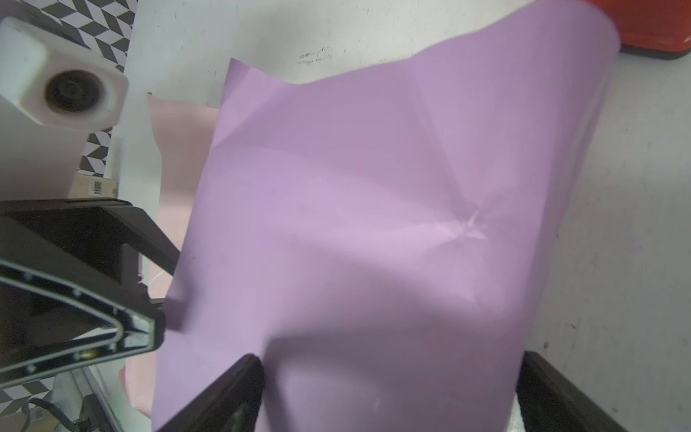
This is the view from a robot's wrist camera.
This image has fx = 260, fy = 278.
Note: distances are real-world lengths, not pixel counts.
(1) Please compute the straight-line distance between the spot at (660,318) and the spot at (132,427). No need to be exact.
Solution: 19 inches
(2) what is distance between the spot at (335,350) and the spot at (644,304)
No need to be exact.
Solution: 5 inches
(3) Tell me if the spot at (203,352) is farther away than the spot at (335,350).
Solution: yep
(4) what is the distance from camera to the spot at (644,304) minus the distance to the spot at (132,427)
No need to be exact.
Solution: -10 inches
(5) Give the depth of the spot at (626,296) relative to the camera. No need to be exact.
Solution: 4 inches
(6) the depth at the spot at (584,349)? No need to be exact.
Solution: 4 inches
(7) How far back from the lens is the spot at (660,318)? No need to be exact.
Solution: 3 inches
